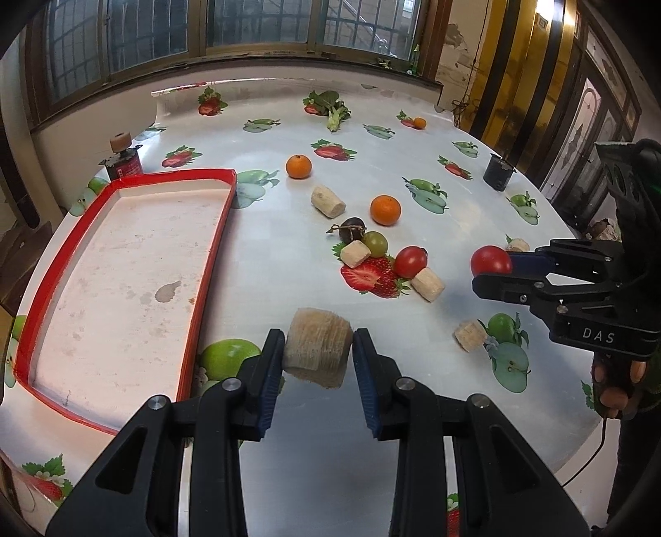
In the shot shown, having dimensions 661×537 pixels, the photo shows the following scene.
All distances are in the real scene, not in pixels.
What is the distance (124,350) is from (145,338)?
2.4 centimetres

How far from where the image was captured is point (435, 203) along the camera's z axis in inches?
13.49

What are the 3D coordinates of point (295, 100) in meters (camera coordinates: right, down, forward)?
(-0.056, -0.434, 0.545)

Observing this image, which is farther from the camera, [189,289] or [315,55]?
[315,55]

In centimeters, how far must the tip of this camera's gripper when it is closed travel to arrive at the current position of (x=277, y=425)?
7.9

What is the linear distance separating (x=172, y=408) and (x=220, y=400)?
0.019 m

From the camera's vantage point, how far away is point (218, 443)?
5.3cm

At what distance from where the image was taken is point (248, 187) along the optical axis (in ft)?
1.035

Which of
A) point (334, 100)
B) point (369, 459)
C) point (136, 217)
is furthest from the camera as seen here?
point (334, 100)

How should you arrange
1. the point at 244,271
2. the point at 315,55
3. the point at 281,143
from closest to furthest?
the point at 244,271, the point at 281,143, the point at 315,55

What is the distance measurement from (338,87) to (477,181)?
0.416 meters

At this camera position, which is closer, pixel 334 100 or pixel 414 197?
pixel 414 197

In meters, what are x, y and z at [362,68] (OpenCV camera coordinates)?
(0.241, -1.092, 1.037)

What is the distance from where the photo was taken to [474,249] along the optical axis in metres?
0.290

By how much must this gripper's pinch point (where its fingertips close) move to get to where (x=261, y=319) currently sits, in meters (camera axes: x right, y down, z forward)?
(-0.045, 0.005, 0.071)

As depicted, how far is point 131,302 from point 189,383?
0.108 meters

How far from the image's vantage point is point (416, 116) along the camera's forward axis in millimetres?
625

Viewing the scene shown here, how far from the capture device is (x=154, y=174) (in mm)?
275

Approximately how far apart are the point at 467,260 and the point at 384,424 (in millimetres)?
270

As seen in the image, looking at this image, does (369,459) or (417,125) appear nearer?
(369,459)

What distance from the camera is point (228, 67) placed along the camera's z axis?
0.957 metres

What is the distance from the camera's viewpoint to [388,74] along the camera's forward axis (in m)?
1.065

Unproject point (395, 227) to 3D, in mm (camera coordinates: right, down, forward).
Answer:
(93, -52, 293)

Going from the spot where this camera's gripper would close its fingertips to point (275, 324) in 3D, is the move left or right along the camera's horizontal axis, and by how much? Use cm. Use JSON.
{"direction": "left", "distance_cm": 3.3}

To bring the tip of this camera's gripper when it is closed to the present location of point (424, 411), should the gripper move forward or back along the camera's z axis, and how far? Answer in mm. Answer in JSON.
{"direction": "back", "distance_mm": 67}

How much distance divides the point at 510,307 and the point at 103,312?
0.434 m

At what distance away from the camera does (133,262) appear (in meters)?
0.217
